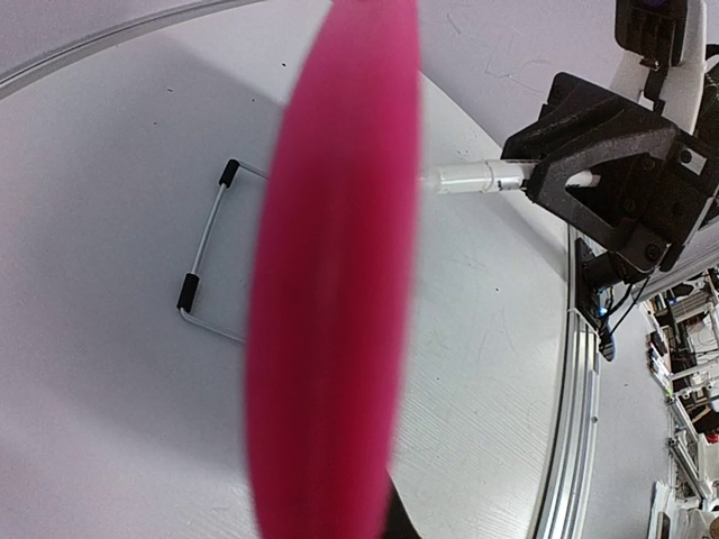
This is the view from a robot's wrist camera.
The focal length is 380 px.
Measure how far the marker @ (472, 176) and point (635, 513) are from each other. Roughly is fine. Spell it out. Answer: Seven hundred forty-six millimetres.
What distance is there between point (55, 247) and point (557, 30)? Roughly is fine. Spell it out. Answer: Seven hundred eighty-four millimetres.
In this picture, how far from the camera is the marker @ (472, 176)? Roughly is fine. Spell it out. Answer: One hundred seven millimetres.
